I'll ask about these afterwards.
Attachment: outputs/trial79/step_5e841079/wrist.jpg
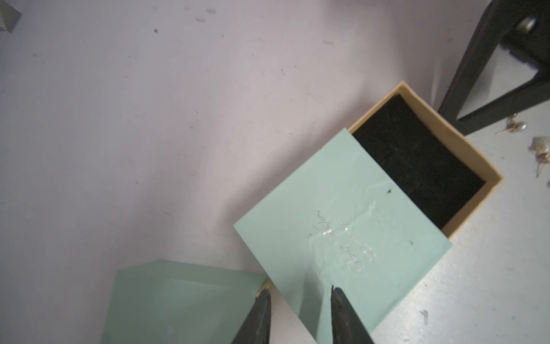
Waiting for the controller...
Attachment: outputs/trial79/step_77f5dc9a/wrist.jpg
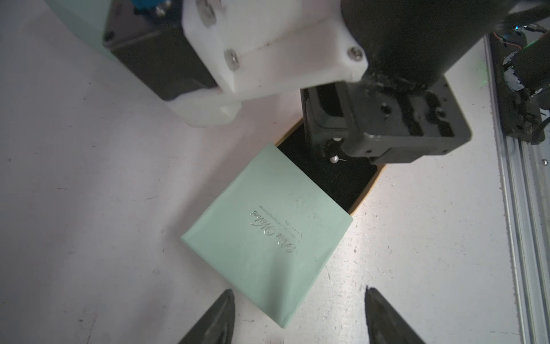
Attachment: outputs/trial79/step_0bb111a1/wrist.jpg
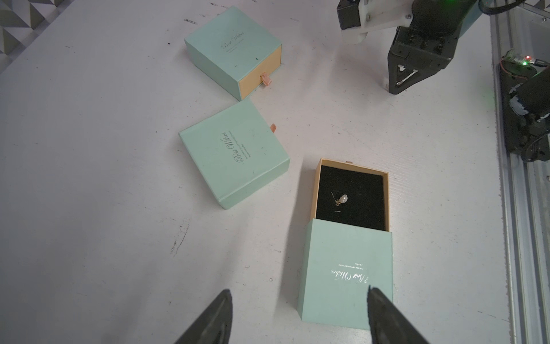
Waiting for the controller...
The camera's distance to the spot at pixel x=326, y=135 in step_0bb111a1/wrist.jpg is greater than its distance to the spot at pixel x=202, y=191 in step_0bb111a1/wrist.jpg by 0.044m.
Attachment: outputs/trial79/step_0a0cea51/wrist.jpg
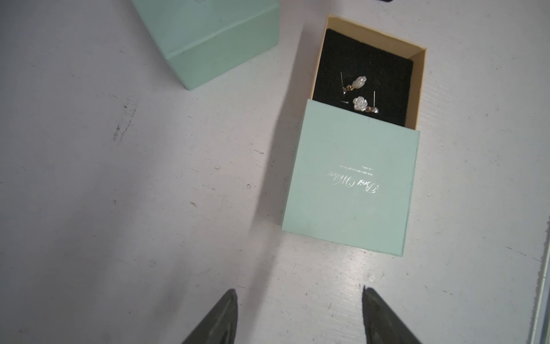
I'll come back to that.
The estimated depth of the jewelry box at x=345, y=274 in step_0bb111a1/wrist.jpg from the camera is 0.193m.
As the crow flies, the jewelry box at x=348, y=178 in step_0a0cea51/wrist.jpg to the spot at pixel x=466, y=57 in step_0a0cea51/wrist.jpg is 0.190m.
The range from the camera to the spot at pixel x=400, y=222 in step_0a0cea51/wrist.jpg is 0.142m.
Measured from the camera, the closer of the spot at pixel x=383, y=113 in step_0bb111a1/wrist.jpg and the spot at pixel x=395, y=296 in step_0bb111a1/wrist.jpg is the spot at pixel x=395, y=296 in step_0bb111a1/wrist.jpg.
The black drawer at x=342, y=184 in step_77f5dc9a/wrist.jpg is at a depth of 0.177m.
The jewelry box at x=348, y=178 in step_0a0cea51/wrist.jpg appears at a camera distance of 0.139m.
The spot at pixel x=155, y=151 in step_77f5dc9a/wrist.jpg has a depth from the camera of 0.166m.
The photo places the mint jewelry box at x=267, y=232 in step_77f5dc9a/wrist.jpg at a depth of 0.133m.
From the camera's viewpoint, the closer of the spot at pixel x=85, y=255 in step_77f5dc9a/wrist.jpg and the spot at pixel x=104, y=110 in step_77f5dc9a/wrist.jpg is the spot at pixel x=85, y=255 in step_77f5dc9a/wrist.jpg.
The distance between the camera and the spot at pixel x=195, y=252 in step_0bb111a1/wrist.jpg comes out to 0.209m.
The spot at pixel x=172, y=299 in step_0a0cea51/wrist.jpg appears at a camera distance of 0.148m.
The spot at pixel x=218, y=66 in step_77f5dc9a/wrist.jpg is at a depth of 0.072m.
